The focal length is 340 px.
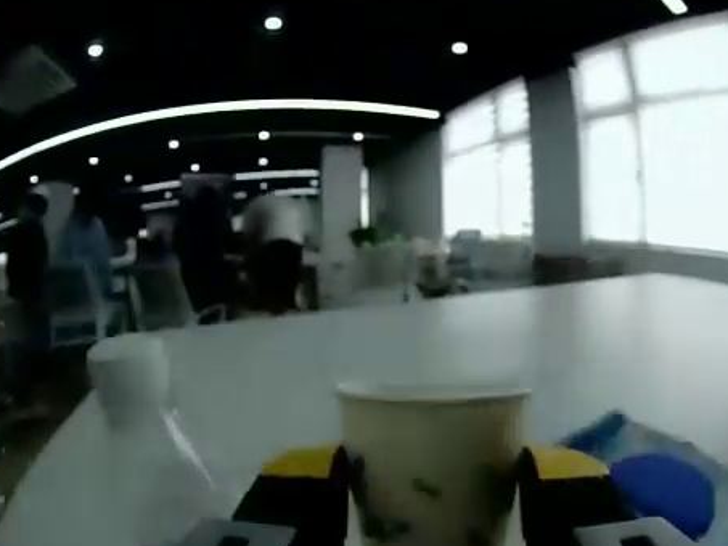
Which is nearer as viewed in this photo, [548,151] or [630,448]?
[630,448]

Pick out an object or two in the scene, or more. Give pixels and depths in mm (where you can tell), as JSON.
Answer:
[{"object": "white table", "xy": [658, 360], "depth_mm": 389}, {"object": "paper cup", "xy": [434, 463], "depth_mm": 80}, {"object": "clear plastic bottle", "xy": [121, 463]}, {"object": "blue sponge", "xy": [675, 493], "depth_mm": 130}]

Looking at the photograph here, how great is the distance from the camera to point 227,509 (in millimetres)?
212

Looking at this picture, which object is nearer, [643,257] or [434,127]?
[643,257]

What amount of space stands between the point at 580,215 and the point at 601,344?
2.383 m

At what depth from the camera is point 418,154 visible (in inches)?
201.24

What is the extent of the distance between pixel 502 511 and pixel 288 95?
14.657 feet

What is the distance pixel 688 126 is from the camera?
1.323 meters

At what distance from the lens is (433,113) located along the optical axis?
13.421 feet

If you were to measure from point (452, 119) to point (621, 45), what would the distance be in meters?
2.635

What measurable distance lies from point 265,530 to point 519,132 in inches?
145.68

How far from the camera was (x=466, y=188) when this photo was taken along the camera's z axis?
399.7cm

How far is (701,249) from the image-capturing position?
53.43 inches

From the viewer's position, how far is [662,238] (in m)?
1.665

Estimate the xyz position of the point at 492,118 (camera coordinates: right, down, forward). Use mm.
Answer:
(1379, -1811, 3419)

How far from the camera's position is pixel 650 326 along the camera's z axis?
0.563m

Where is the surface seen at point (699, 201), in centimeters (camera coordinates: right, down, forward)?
(208.1, -54.2, 134.3)

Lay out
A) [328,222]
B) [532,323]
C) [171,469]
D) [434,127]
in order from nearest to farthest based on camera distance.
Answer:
1. [171,469]
2. [532,323]
3. [434,127]
4. [328,222]
